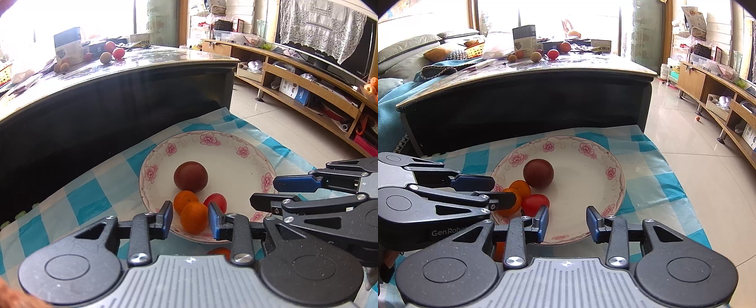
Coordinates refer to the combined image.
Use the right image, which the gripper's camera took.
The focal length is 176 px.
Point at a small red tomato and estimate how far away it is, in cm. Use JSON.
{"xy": [535, 204], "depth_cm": 19.7}
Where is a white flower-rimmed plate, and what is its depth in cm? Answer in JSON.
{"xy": [590, 179], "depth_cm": 24.5}
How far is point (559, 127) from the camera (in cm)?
33.4
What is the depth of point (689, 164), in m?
0.691
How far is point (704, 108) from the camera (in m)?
1.105
